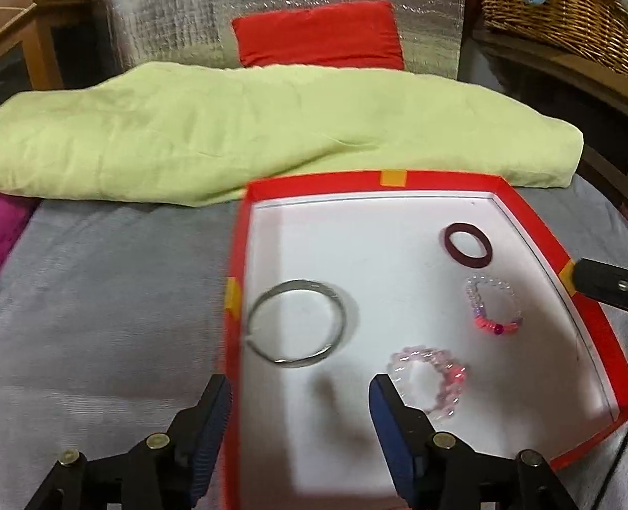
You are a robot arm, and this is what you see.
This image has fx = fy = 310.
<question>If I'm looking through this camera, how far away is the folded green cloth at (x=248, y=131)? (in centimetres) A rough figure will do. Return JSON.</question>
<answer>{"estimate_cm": 30}</answer>
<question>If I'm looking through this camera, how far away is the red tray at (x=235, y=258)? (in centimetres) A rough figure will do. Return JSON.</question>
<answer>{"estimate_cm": 21}</answer>
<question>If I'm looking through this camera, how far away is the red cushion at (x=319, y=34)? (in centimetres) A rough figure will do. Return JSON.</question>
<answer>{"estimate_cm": 64}</answer>
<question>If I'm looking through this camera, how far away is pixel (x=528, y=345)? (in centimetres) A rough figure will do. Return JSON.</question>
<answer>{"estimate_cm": 17}</answer>
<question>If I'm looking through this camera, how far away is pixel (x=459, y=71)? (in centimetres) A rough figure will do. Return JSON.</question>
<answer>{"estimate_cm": 79}</answer>
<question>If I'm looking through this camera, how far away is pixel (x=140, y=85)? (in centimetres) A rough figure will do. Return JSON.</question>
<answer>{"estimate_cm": 40}</answer>
